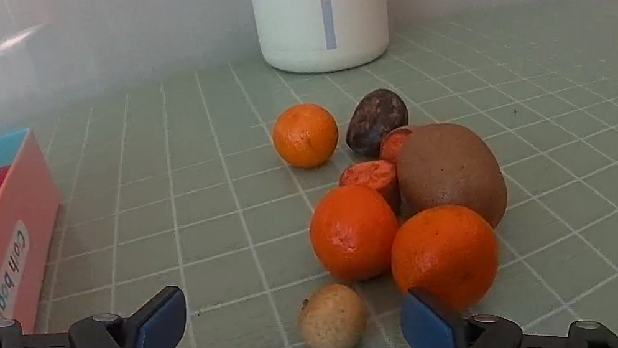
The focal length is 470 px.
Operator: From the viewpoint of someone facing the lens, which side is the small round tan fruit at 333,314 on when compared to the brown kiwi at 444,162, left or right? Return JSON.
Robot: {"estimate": "right"}
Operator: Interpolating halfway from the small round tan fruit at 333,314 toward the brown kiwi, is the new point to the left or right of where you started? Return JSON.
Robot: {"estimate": "right"}
